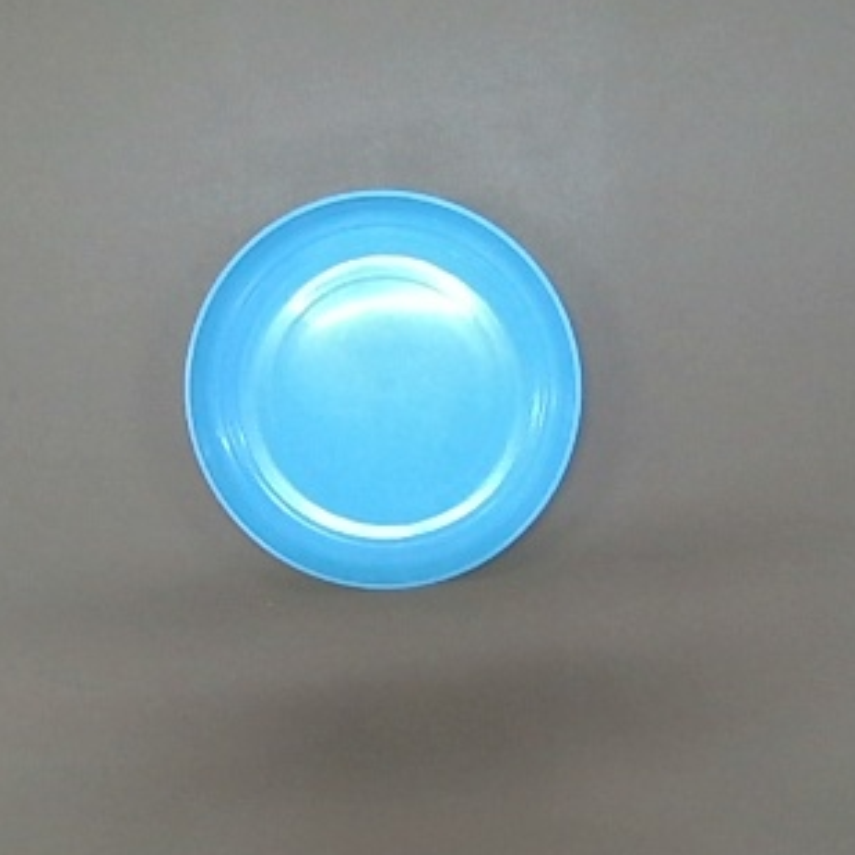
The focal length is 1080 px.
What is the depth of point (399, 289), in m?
0.542
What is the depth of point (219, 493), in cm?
54.8
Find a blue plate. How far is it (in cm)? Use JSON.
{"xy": [383, 380], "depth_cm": 54.9}
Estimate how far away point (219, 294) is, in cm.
53.4
